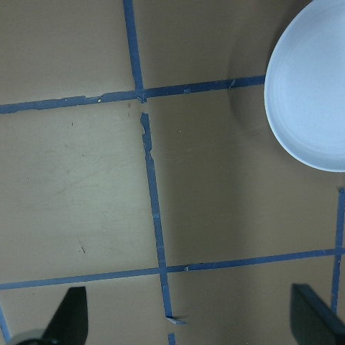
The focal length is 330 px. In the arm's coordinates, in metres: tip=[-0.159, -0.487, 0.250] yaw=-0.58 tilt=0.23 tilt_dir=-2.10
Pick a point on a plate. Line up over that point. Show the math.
Plate: pixel (327, 86)
Going straight down, the gripper lands at: (167, 151)
Gap right in the image ≈ 0.184 m
Gap up in the image ≈ 0.075 m
Image right, in the arm's axes = (cos(yaw), sin(yaw)) = (cos(-0.58), sin(-0.58)) = (0.836, -0.548)
Image up, in the arm's axes = (-sin(yaw), cos(yaw)) = (0.548, 0.836)
Move = gap right · image right + gap up · image up = 0.184 · (0.836, -0.548) + 0.075 · (0.548, 0.836) = (0.195, -0.038) m
New position = tip + move = (-0.159, -0.487) + (0.195, -0.038) = (0.036, -0.525) m
Distance to move = √(0.195² + (-0.038)²) = 0.199 m
Lined up before the move (within 0.02 m)? 0.199 ≥ 0.02, so no
